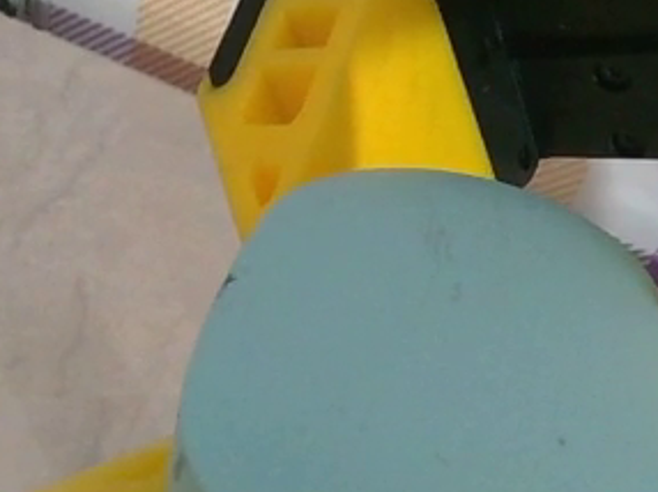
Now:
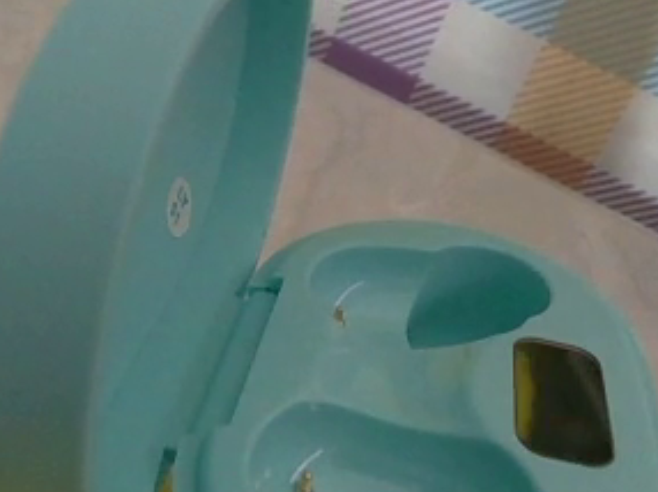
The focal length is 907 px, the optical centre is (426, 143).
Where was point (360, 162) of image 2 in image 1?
hidden
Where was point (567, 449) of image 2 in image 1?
moved
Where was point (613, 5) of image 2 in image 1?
hidden
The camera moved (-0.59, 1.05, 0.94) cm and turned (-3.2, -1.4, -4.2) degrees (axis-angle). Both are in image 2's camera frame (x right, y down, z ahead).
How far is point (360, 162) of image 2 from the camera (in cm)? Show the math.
In image 1: hidden, so can't triangulate
Estimated depth ≈ 68.3 cm
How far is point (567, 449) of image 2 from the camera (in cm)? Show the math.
In image 1: it moved, so can't triangulate
Estimated depth ≈ 7.2 cm
